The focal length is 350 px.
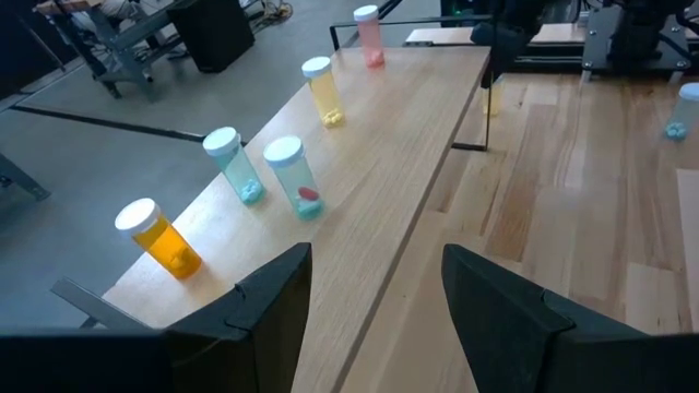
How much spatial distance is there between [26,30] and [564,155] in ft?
15.801

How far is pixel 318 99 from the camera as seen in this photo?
1.109ft

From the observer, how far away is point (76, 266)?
1759mm

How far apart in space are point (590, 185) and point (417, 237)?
210mm

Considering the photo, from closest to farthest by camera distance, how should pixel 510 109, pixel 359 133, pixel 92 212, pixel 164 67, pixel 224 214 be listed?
1. pixel 224 214
2. pixel 359 133
3. pixel 510 109
4. pixel 92 212
5. pixel 164 67

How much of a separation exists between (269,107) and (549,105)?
212.9cm

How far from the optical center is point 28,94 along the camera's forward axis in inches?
146.08

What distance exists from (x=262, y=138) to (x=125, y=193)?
84.00 inches

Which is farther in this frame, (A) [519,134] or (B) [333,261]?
(A) [519,134]

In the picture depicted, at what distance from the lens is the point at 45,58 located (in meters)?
3.589

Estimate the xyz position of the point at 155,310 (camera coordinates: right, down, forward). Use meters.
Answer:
(-0.137, 0.077, 0.244)

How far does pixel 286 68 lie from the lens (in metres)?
2.772

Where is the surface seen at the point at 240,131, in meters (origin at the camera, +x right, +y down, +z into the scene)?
(-0.714, -0.437, 2.270)

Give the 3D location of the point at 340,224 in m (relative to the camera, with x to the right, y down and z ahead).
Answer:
(-0.009, 0.018, 0.261)

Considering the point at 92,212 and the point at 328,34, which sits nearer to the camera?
the point at 92,212

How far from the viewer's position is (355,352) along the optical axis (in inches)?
7.94

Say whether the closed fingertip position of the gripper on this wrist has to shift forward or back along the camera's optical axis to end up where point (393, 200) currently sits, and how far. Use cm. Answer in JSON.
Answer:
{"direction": "forward", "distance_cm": 15.5}

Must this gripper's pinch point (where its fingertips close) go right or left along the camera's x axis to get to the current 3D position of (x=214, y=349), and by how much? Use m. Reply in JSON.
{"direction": "left", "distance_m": 0.027}

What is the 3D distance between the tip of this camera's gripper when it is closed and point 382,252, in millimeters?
127

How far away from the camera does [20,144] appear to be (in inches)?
117.08

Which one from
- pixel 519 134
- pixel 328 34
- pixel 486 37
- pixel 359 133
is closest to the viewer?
pixel 359 133

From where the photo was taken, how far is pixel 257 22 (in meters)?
3.661

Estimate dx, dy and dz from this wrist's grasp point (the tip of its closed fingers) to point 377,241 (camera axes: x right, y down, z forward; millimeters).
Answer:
(7, 10, 132)

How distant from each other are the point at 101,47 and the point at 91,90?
0.500m

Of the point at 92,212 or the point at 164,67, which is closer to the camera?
the point at 92,212

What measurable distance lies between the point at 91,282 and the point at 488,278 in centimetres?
206.3

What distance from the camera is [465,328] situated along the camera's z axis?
90 millimetres
